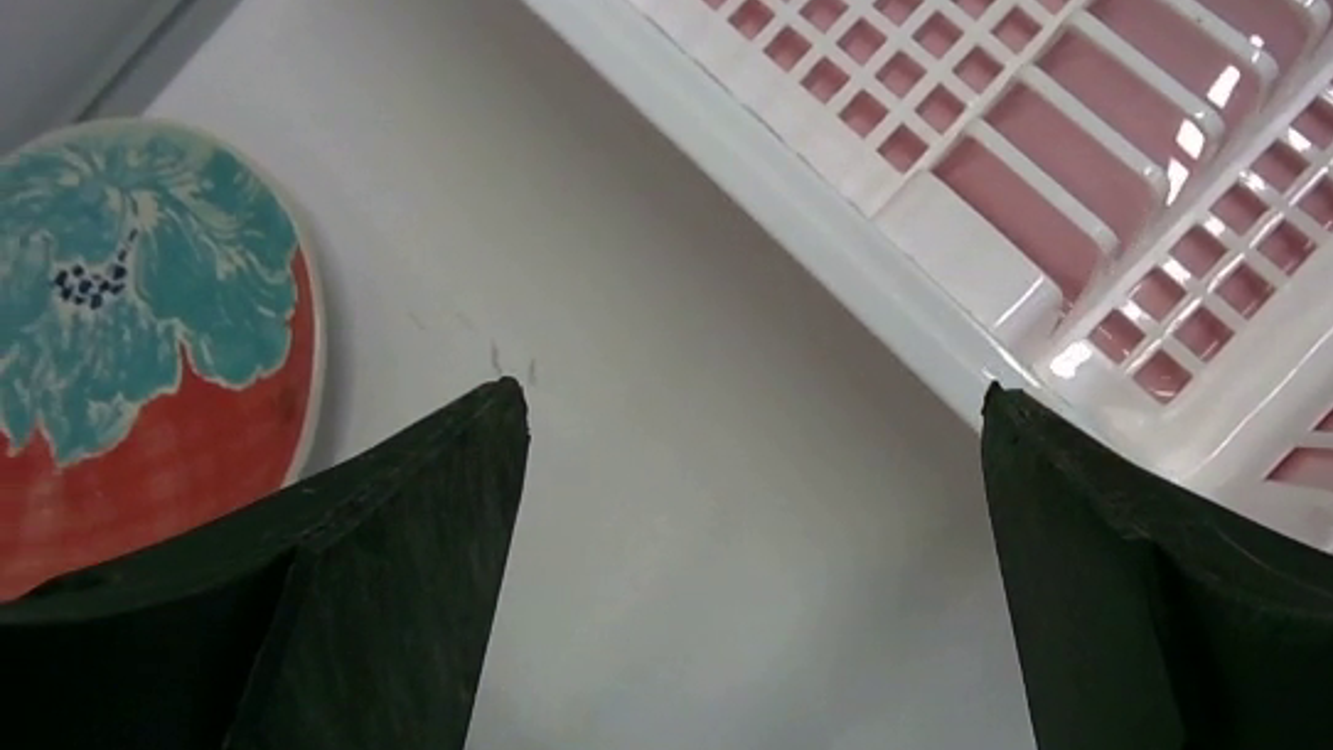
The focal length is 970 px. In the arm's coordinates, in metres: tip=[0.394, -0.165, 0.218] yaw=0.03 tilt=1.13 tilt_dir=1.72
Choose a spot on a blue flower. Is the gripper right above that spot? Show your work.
Blue flower: at (143, 242)
Going straight down, the gripper lands at: (913, 480)
Gap right in the picture ≈ -0.323 m
Gap up in the picture ≈ 0.104 m
Picture right, in the arm's axes = (cos(yaw), sin(yaw)) = (cos(0.03), sin(0.03)) = (1.000, 0.030)
Picture up, in the arm's axes = (-sin(yaw), cos(yaw)) = (-0.030, 1.000)
Move = gap right * picture right + gap up * picture up = -0.323 * (1.000, 0.030) + 0.104 * (-0.030, 1.000) = (-0.326, 0.094) m
New position = tip + move = (0.394, -0.165) + (-0.326, 0.094) = (0.068, -0.071) m
Length of the move = sqrt((-0.326)^2 + 0.094^2) = 0.339 m
Lined up (within 0.02 m)? 0.339 >= 0.02, so no
